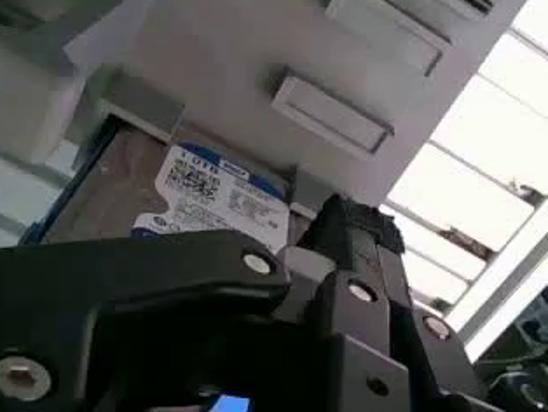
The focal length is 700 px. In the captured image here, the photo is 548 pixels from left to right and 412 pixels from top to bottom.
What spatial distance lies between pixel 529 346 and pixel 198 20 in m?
1.231

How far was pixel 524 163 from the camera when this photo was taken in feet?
1.144

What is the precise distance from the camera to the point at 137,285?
9.4 centimetres

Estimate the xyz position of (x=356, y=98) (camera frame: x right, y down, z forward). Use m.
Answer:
(0.039, -0.050, 0.330)

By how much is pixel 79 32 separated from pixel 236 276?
14.7cm

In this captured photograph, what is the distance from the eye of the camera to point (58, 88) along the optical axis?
0.196 m

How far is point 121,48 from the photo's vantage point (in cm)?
30.6

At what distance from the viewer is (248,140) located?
0.342 metres

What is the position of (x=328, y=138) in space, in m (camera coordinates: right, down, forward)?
(0.026, -0.031, 0.329)

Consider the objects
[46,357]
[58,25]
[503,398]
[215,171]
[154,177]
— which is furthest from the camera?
[215,171]

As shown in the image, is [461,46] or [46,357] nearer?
[46,357]

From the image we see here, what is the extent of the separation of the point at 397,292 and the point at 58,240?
126 millimetres

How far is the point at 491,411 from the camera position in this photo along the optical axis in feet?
0.323

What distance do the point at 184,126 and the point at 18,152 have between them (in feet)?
0.459

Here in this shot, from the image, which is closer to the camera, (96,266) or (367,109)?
(96,266)

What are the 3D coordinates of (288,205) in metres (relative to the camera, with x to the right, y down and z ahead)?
(0.007, 0.000, 0.324)

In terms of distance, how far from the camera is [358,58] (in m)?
0.322

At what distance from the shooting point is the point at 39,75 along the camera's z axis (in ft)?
0.637

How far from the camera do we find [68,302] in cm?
8.4

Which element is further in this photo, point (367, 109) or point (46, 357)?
point (367, 109)

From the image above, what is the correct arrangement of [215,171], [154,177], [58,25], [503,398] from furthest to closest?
[215,171] → [154,177] → [58,25] → [503,398]

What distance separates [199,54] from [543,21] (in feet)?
0.515

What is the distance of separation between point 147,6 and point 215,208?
0.098 metres
